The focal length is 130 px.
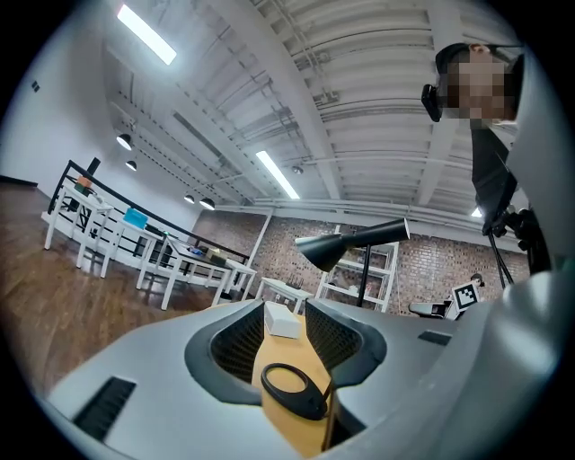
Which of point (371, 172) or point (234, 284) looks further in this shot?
point (234, 284)

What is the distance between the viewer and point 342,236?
0.335 meters

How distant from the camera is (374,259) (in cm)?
215.9

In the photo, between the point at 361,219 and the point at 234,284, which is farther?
the point at 234,284

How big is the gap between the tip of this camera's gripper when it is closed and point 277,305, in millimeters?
762

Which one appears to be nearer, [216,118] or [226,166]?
[216,118]

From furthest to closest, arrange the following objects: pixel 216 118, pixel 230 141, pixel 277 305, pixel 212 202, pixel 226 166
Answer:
pixel 212 202, pixel 226 166, pixel 230 141, pixel 216 118, pixel 277 305

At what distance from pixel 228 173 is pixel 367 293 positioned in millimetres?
3963

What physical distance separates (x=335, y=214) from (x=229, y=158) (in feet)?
8.485

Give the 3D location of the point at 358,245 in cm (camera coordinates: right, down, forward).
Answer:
(17.6, 4.2, 30.7)

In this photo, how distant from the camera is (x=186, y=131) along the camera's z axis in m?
2.004

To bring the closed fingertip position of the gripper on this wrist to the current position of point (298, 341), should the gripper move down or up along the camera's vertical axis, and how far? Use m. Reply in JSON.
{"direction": "down", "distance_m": 0.472}

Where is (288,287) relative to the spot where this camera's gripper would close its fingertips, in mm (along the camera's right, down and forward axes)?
(44, 948, 2100)

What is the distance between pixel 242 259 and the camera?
3629mm

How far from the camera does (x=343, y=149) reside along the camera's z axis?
6.068ft

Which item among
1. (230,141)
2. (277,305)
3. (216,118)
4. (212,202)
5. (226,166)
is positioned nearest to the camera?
(277,305)

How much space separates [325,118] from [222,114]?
175.5cm

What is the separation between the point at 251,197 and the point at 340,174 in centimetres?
273.2

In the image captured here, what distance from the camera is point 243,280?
11.308ft

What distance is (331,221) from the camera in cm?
293.7

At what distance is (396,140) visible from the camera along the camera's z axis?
1311mm

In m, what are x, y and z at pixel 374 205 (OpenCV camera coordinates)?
(1.563, -0.412, 2.140)

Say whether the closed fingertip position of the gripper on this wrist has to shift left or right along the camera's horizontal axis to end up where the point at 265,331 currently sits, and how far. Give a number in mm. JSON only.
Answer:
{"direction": "left", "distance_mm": 101}

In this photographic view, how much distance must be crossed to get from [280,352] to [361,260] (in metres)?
2.181

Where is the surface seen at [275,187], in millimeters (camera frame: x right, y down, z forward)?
(-277, -1097, 3511)

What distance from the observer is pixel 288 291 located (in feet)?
6.271

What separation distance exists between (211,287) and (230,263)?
97.5cm
